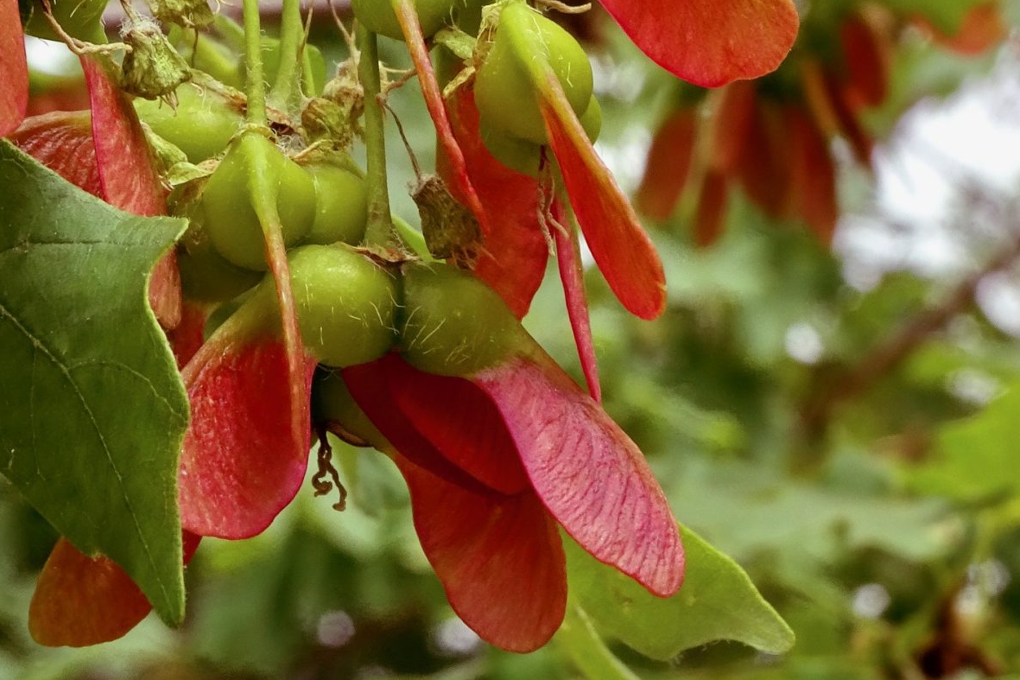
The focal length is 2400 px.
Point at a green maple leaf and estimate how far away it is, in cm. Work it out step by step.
Location: (682, 611)
Edges: (571, 592), (790, 627)
Span in pixels = √((790 - 571)² + (627 - 592)²) = 222 px
Physical span ≈ 1.4 cm
Depth = focal length × physical span / span in pixels = 2400 × 1.4 / 222 = 15.1 cm
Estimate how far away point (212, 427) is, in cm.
14.2
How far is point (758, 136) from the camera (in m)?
0.303
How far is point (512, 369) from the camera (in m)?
0.146
